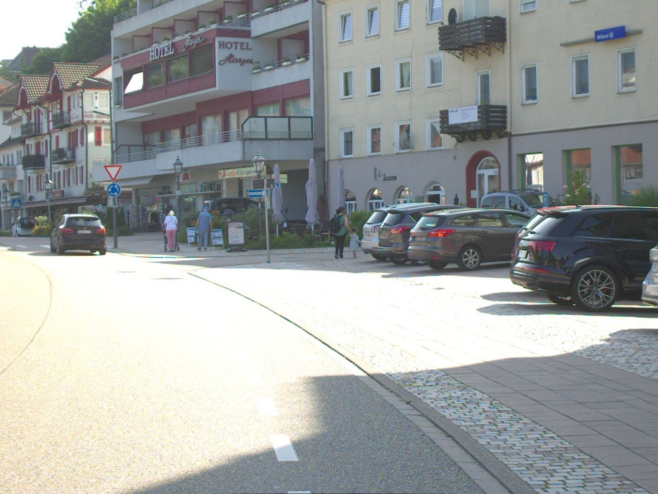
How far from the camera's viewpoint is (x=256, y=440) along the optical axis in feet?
32.8

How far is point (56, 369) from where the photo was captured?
14444 millimetres

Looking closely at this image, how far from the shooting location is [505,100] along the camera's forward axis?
59.6 meters

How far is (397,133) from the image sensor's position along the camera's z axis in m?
66.5

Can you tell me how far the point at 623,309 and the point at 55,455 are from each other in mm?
15846

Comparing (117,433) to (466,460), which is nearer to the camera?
(466,460)

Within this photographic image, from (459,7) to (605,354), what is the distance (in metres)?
48.3

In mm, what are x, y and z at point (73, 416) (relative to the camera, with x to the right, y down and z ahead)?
(-2011, 1324, 11093)

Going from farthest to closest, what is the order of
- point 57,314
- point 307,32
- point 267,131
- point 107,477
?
1. point 307,32
2. point 267,131
3. point 57,314
4. point 107,477

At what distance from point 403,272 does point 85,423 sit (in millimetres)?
24203

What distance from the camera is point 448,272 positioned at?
34053 mm

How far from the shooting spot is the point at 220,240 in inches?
2191

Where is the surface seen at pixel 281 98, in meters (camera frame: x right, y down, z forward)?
(-2.61, -8.11, 77.44)

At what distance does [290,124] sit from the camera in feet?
235

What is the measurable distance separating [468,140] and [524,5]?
656 centimetres

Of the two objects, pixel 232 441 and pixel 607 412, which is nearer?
pixel 232 441

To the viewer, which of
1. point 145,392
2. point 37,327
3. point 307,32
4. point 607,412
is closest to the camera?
point 607,412

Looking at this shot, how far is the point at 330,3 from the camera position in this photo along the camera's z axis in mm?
72577

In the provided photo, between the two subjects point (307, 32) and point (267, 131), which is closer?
point (267, 131)

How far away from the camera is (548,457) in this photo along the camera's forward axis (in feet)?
30.5

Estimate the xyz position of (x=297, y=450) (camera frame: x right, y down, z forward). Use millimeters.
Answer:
(-210, 1365, 9513)

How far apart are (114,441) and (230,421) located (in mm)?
1225

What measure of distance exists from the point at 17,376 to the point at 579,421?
590cm
